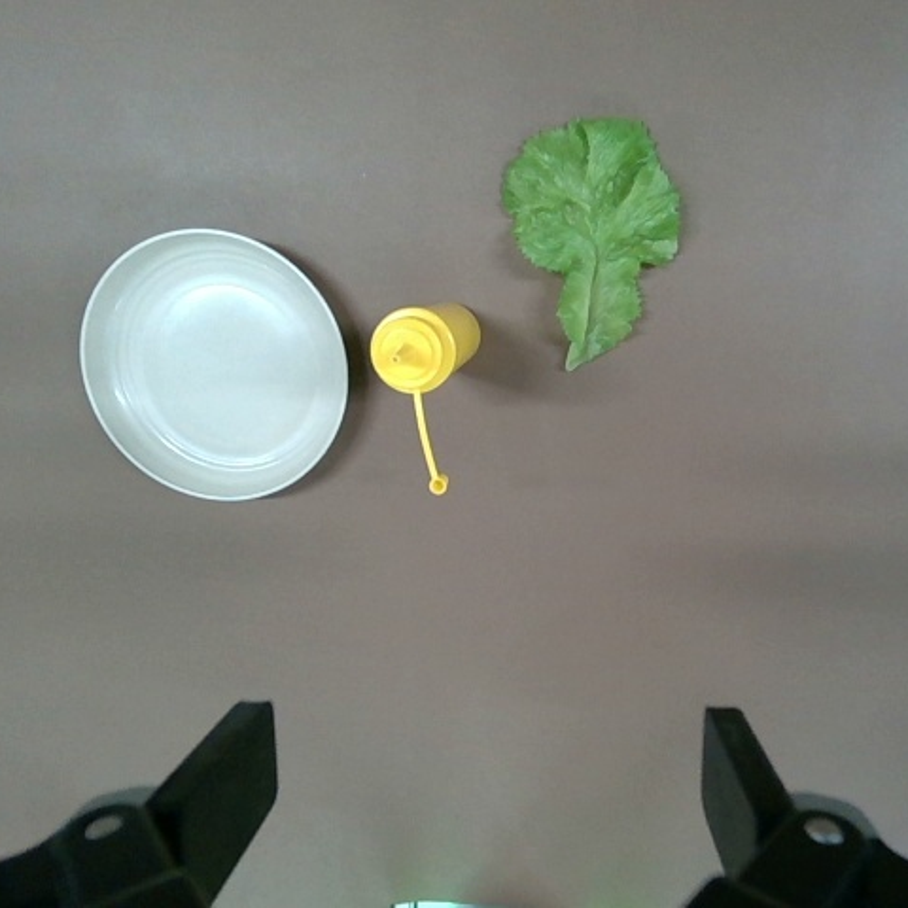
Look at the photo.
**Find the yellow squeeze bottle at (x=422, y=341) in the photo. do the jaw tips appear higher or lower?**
Lower

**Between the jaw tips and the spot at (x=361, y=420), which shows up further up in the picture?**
The spot at (x=361, y=420)

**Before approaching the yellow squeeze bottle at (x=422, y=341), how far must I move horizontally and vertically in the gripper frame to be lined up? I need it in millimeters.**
52 millimeters left, 95 millimeters up

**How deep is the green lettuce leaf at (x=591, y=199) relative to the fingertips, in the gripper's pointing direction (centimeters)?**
35.9 centimeters

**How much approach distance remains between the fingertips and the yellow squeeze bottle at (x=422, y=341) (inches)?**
9.4 inches

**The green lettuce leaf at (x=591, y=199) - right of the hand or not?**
Yes

